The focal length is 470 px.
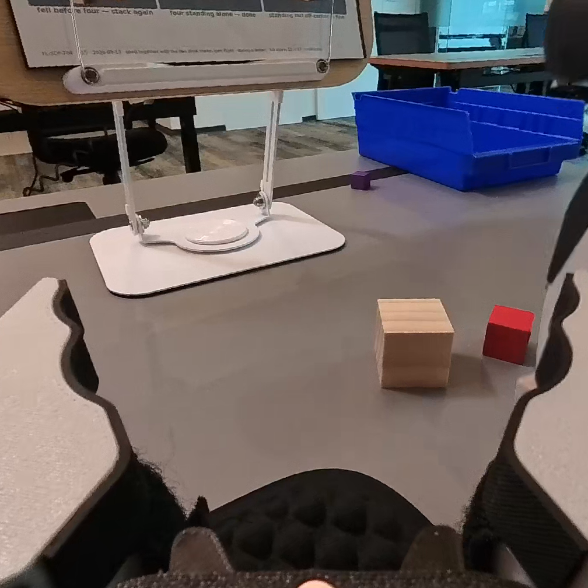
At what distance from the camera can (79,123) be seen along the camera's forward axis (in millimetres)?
1895

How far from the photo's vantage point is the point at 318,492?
0.193 m

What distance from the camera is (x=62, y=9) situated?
32.7cm

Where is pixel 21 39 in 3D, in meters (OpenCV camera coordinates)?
(-0.180, -0.170, 0.321)

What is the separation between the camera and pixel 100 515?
67 mm

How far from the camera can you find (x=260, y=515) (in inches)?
7.28

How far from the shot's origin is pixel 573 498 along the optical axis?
0.206ft

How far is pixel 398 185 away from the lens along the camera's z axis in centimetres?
65.1

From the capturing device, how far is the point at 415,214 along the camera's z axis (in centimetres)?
53.9

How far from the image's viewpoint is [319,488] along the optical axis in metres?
0.195
